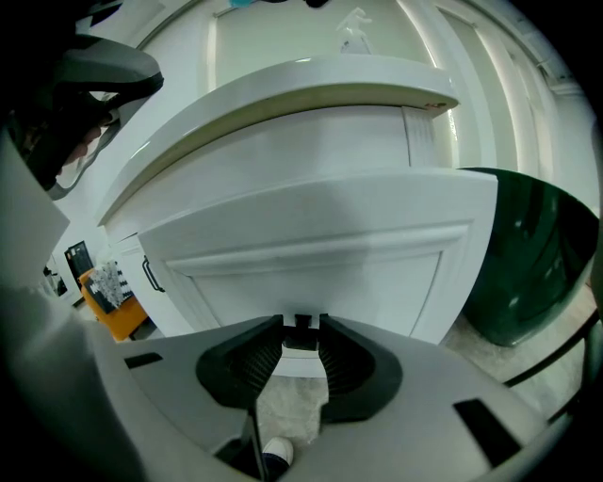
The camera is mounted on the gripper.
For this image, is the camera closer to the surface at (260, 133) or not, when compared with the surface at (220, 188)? yes
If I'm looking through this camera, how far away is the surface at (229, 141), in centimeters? approx. 14.5 cm
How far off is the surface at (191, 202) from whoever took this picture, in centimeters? approx. 18.4 cm
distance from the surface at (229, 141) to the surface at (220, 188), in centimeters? approx. 6.4 cm
